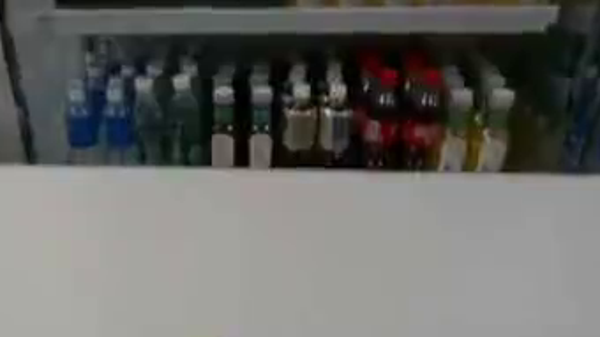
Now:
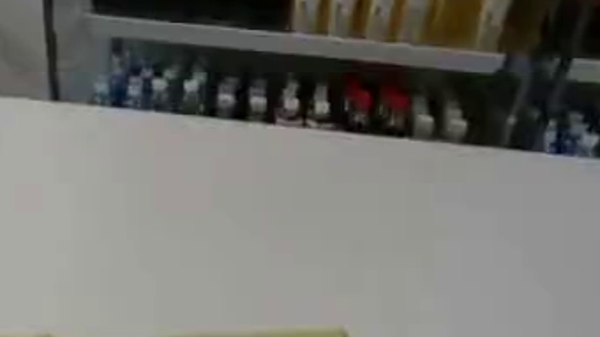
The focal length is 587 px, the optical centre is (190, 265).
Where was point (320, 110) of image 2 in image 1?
[336, 96]
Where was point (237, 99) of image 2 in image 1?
[236, 93]
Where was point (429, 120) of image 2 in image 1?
[468, 95]
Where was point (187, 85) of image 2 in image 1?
[177, 81]
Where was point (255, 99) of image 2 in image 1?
[257, 90]
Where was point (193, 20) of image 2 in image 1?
[175, 4]
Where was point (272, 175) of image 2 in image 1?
[342, 278]
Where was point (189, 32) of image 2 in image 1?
[172, 19]
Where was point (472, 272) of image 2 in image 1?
out of view
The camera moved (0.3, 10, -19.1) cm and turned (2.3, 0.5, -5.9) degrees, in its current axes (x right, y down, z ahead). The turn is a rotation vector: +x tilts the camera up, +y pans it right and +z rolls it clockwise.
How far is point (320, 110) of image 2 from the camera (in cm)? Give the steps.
Same point in image 1: (336, 96)
Lens distortion: small
Corrected for the turn = (336, 96) rotated by (-2.3, -0.5, 5.9) degrees = (344, 137)
Disparity in y = 137 − 110 = 27 px
Pixels from centre = 137 − 265 = -128 px
Depth = (focal length × move down − pixels from centre × move ahead) ÷ disparity = (587 × 10 − (-128) × (-19.1)) ÷ 27 = (5870 − 2444.8) ÷ 27 = 3425.2 ÷ 27 = 126.9 cm
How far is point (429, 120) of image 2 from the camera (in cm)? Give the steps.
Same point in image 1: (468, 95)
Lens distortion: small
Corrected for the turn = (468, 95) rotated by (-2.3, -0.5, 5.9) degrees = (474, 150)
Disparity in x = 474 − 429 = 45 px
Pixels from centre = 474 − 190 = 284 px
Depth = (focal length × move right − pixels from centre × move ahead) ÷ disparity = (587 × 0.3 − 284 × (-19.1)) ÷ 45 = (176.1 − (-5424.4)) ÷ 45 = 5600.5 ÷ 45 = 124.5 cm
